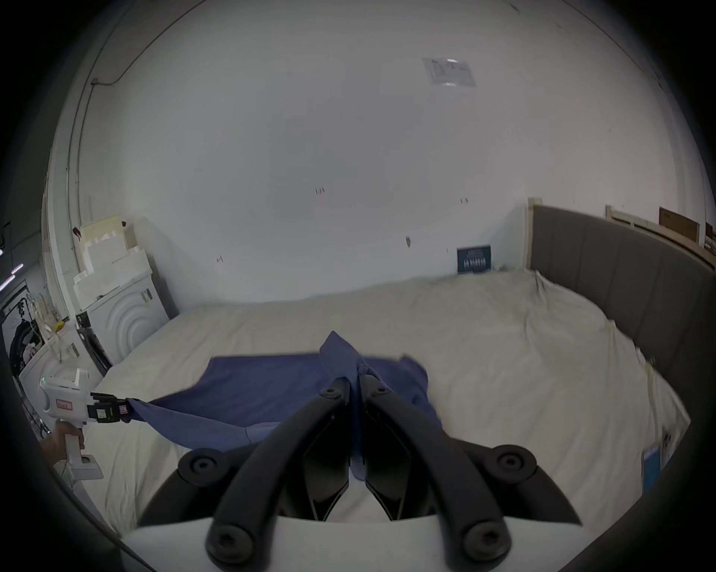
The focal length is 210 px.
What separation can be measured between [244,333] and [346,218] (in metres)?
0.64

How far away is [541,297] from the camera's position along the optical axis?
0.54m

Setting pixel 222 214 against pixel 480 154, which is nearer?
pixel 480 154

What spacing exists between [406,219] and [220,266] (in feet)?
3.30

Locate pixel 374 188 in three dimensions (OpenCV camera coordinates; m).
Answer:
(0.069, -0.409, 0.819)

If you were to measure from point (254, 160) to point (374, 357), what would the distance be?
0.96m

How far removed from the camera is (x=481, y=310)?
0.59 metres

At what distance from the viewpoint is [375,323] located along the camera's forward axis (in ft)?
2.17

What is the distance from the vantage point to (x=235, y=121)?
27.85 inches

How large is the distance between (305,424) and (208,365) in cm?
71.3

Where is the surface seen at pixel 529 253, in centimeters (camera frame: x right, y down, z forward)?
(79.8, -15.5, 77.2)

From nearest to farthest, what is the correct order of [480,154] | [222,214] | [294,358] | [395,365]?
[395,365]
[294,358]
[480,154]
[222,214]

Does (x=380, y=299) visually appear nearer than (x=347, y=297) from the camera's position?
Yes

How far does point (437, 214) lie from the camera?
838mm

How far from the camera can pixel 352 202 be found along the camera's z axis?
2.786 feet

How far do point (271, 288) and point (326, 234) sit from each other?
0.41 m

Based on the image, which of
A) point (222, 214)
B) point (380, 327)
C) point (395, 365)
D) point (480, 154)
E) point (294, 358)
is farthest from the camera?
point (222, 214)

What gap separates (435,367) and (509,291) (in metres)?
0.46

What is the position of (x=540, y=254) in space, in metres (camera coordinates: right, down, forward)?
(0.770, -0.135, 0.670)

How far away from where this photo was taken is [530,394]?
0.29 meters

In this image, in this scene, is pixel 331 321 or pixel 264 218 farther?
pixel 264 218

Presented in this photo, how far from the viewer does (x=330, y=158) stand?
778 mm

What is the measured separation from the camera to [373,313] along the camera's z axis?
0.73 m
